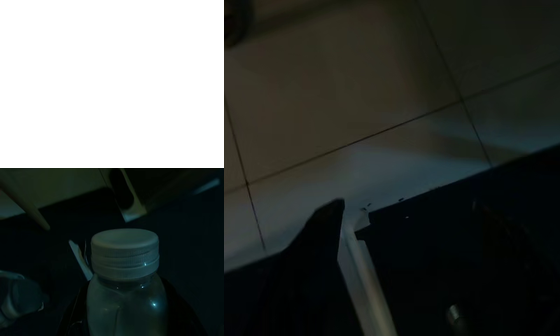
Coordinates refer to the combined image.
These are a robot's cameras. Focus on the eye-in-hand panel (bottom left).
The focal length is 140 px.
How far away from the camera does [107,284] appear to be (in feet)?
0.227

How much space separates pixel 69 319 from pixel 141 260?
42mm

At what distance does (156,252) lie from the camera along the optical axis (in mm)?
74

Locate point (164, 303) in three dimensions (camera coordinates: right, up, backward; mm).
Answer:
(27, -27, -71)

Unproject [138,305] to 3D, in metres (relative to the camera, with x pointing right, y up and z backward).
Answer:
(0.013, -0.027, -0.068)

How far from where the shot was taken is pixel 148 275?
68 millimetres

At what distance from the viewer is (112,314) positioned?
69 mm

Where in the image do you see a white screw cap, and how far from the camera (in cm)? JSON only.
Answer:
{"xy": [124, 254], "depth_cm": 6.2}

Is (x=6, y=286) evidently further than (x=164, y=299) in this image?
Yes

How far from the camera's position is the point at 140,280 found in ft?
0.221

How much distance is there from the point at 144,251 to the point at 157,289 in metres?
0.022

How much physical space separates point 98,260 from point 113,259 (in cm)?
1.1

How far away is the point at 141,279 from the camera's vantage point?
67 mm

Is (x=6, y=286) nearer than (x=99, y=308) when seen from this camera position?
No

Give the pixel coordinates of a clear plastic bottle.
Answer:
(124,297)

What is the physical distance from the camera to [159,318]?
0.070 metres

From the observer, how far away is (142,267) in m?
0.065
